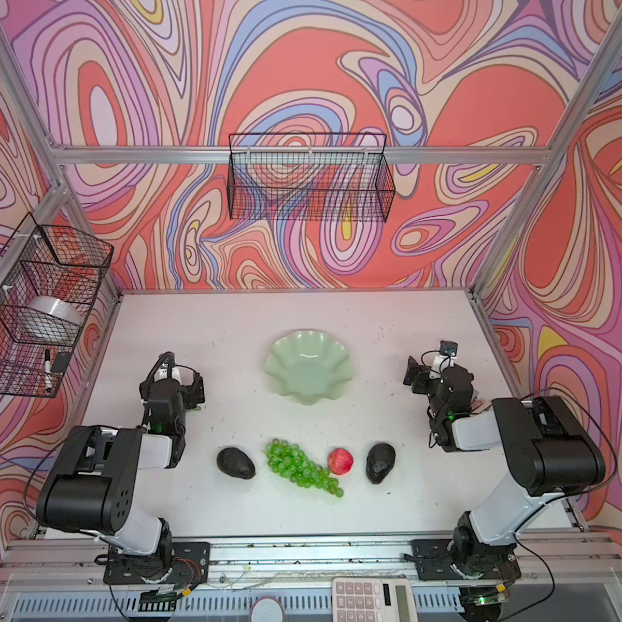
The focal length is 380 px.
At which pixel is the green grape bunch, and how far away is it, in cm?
(286, 458), 82.8 cm
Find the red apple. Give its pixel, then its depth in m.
(340, 460), 0.834 m
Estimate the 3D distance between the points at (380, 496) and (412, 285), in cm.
71.7
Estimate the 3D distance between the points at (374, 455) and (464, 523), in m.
0.213
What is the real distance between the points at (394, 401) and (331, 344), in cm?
22.4
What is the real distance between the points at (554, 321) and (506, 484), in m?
0.556
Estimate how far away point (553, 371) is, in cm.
94.7
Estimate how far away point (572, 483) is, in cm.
48.6
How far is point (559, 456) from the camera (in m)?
0.484
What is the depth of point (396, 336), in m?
1.128
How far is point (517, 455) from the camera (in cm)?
51.4
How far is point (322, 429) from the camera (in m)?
0.931
